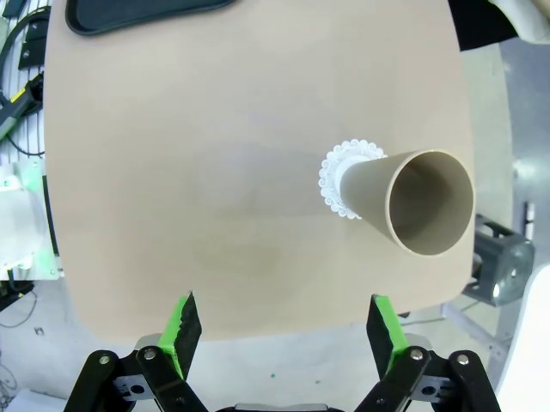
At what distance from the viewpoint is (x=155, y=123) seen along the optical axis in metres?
0.343

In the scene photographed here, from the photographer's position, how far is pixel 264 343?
1.332 meters

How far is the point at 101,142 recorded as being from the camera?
340 mm

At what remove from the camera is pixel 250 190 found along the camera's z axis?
0.367m

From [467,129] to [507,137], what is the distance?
4.558 ft

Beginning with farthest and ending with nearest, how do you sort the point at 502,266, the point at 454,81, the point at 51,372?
the point at 51,372 → the point at 502,266 → the point at 454,81

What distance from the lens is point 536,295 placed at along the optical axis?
46.0 cm

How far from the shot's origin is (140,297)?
37.7 cm

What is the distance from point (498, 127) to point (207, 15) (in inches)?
63.58

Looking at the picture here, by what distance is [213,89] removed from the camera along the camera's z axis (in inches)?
13.50

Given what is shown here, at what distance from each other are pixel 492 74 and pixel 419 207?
5.106 feet

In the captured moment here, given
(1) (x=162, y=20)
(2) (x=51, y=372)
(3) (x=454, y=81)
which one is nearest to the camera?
(1) (x=162, y=20)

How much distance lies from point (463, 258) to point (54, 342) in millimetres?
1852

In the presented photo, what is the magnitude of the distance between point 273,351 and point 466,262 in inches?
44.16

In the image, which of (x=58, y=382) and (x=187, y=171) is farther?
(x=58, y=382)

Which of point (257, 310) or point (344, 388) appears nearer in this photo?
point (257, 310)

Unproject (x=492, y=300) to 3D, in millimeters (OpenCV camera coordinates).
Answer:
(877, 341, 1011)

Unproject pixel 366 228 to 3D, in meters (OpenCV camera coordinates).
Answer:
(0.116, 0.015, 0.388)

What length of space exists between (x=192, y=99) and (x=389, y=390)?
0.354 meters

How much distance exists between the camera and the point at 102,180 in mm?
348

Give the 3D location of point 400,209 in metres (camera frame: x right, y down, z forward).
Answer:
(0.153, -0.010, 0.365)

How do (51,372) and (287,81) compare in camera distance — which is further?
(51,372)

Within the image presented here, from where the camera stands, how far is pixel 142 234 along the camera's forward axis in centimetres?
36.4
